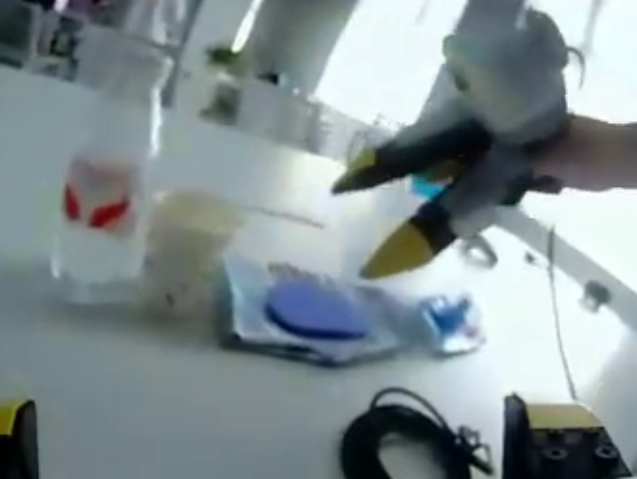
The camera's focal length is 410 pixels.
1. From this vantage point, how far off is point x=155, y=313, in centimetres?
That's 29 centimetres.
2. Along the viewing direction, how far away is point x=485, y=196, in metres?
0.25 metres.
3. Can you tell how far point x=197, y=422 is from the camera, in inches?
Its depth is about 9 inches.
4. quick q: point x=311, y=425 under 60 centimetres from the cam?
yep
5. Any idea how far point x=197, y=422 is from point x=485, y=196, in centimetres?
Roughly 23 centimetres.
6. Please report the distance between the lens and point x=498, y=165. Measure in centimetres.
It's 25 centimetres away.
